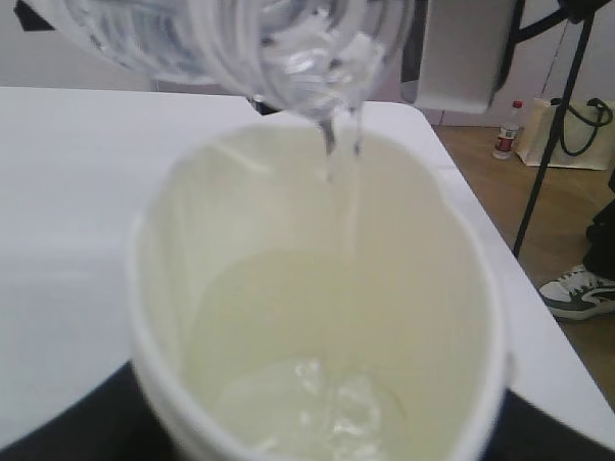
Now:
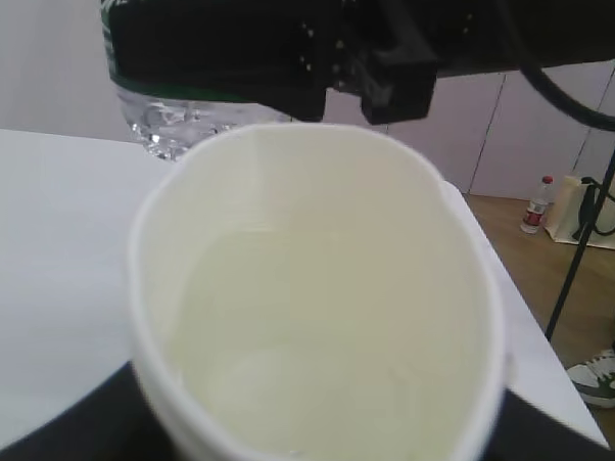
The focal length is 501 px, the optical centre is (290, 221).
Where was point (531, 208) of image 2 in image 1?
[502, 133]
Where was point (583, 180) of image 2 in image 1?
[552, 101]
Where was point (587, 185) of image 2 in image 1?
[556, 106]
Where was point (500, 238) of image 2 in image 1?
[472, 167]
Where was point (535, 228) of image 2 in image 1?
[507, 154]
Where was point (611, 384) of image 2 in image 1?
[583, 297]
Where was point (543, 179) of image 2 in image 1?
[514, 104]
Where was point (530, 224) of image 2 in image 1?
[502, 150]
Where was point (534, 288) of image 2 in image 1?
[507, 213]
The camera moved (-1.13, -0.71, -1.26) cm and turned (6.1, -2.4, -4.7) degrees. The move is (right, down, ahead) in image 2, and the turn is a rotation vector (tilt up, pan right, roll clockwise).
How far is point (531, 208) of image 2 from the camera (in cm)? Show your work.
Same point in image 1: (502, 133)
Lens distortion: small
With the camera's turn undone = (502, 133) rotated by (-6.1, 2.4, 4.7) degrees = (529, 205)
Shift in y = 205 - 208 = -3 px, too small to triangulate
Depth by eye: about 185.7 cm
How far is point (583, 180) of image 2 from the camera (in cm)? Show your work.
Same point in image 1: (552, 101)
Lens distortion: small
With the camera's turn undone = (552, 101) rotated by (-6.1, 2.4, 4.7) degrees = (581, 177)
Shift in y = 177 - 180 = -3 px, too small to triangulate
Depth by eye: about 177.8 cm
